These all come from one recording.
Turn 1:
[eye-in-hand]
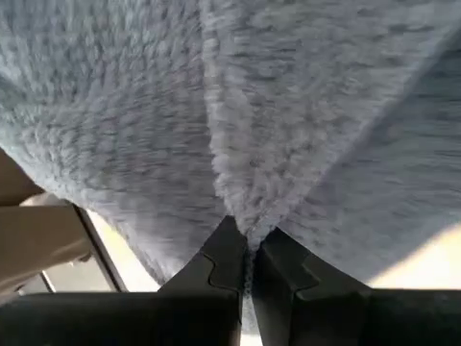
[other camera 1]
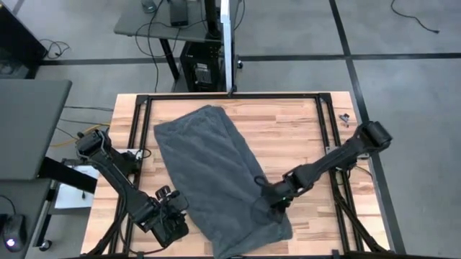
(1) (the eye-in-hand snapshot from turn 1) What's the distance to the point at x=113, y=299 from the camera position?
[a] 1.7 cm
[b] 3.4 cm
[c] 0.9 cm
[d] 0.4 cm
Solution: b
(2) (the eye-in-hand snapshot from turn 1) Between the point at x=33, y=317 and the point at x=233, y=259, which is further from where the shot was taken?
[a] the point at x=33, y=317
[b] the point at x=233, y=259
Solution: b
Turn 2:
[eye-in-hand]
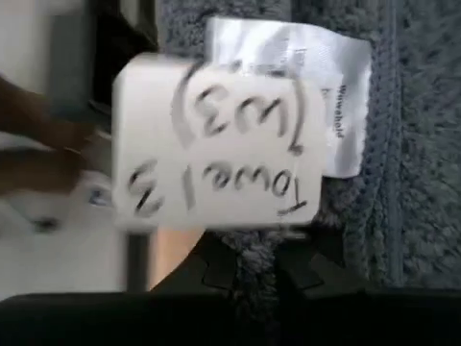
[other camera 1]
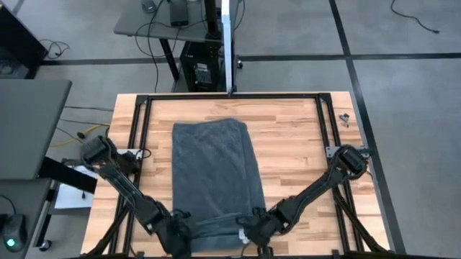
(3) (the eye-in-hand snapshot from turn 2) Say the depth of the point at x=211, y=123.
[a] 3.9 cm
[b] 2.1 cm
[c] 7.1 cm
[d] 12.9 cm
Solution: c
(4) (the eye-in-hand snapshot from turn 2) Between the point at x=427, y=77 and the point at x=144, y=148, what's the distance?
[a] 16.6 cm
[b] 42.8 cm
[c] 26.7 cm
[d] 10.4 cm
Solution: d
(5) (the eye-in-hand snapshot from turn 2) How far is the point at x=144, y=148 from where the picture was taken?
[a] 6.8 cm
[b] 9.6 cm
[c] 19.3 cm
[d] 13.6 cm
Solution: a
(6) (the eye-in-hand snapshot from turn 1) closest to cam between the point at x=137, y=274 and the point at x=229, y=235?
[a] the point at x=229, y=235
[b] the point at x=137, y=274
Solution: a
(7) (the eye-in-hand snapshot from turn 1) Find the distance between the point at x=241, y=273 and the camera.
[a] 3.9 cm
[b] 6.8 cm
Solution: b
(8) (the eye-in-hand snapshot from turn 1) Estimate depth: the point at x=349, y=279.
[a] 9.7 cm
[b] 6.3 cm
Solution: b
